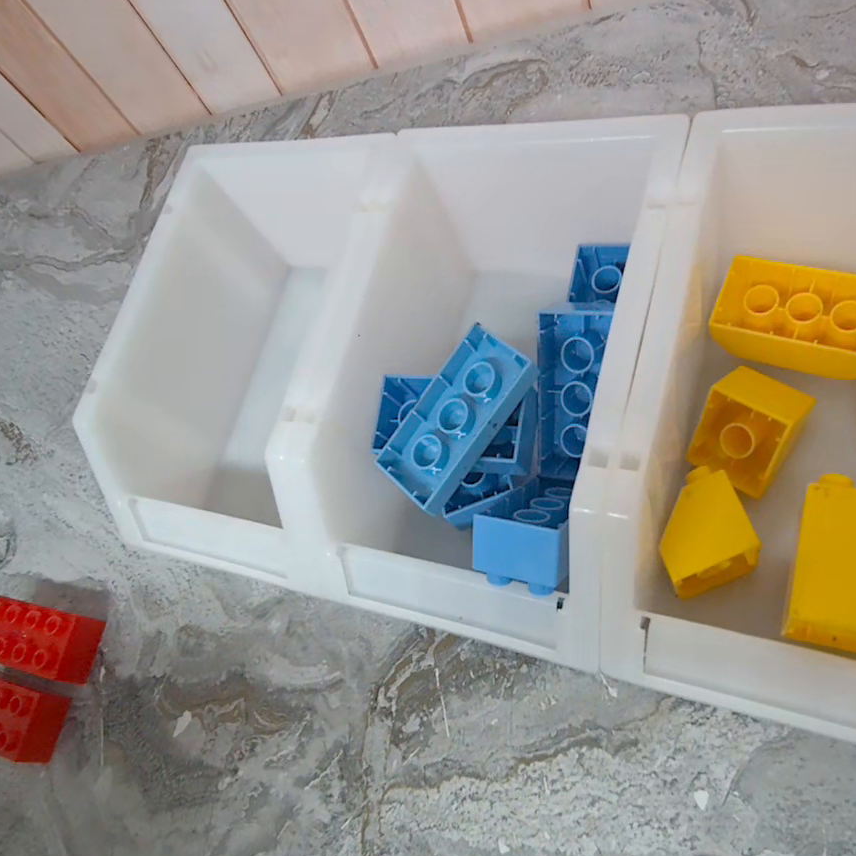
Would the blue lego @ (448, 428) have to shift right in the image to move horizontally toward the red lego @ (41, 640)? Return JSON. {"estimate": "no"}
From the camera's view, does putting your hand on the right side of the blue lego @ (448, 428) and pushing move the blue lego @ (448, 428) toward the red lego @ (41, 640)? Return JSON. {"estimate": "yes"}
